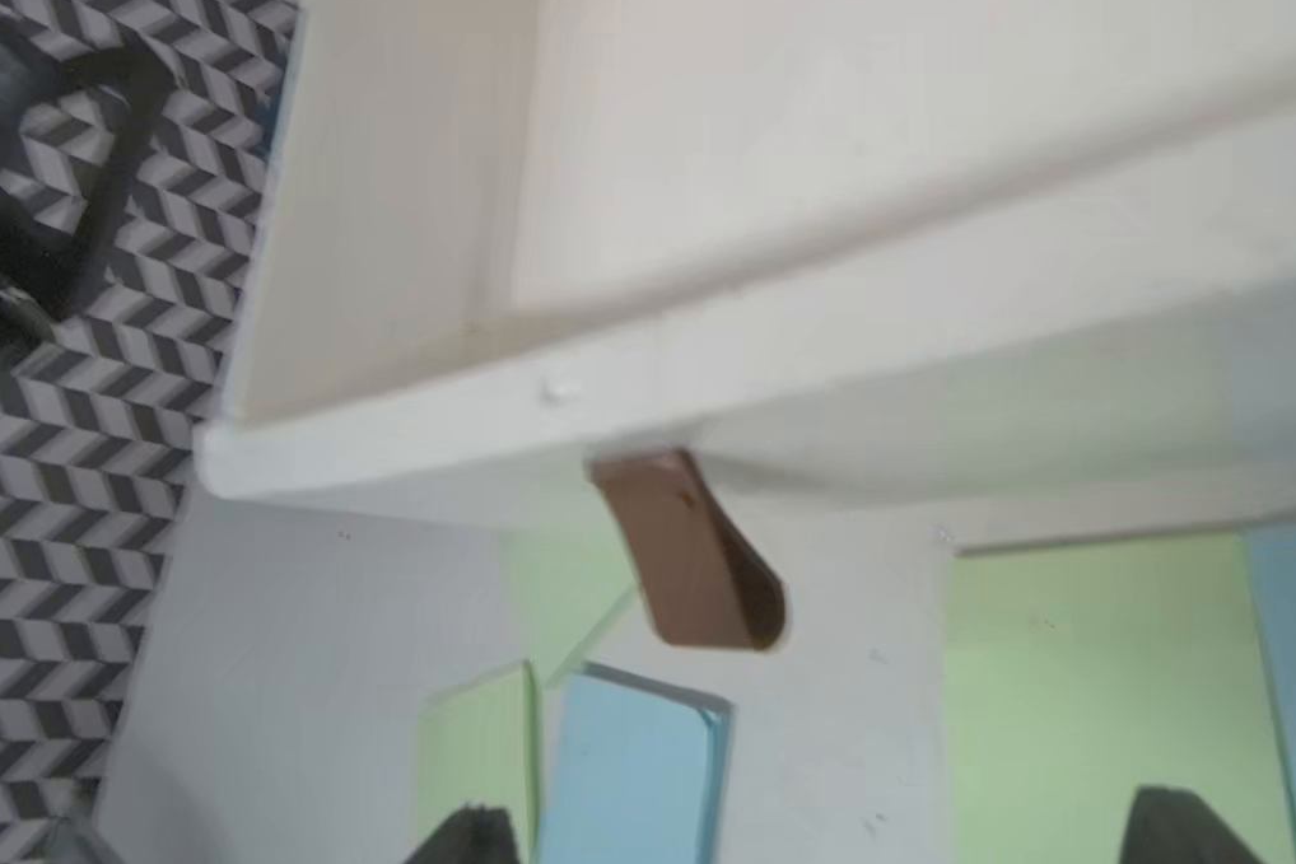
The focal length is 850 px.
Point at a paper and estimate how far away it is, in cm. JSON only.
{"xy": [1105, 692], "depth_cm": 19.7}
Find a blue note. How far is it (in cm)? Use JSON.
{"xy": [630, 825], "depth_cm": 27.4}
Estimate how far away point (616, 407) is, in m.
0.110
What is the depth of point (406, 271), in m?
0.220
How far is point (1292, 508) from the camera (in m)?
0.187
